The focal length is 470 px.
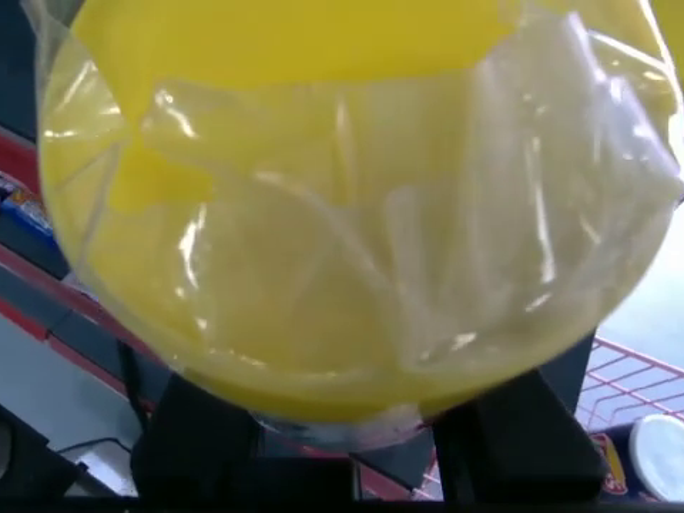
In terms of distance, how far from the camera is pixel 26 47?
425 mm

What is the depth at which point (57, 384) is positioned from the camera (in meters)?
1.080

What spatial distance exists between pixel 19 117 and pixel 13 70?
69 mm

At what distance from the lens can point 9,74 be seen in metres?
0.403

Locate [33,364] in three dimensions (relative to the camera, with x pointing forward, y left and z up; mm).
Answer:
(1097, 773, -270)

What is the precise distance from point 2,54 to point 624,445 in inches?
25.83

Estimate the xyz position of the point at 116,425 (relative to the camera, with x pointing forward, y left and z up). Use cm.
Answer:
(105.6, 53.7, -40.2)

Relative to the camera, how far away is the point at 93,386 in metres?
1.087

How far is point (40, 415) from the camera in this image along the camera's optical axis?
104.6 cm

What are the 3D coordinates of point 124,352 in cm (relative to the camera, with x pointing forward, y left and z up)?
(107.6, 52.4, -23.3)

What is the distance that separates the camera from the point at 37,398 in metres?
1.062

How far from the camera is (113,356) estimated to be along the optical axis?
1083 millimetres

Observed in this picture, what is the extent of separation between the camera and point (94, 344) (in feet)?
3.583

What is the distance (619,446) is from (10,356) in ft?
4.180

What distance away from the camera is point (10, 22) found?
449mm
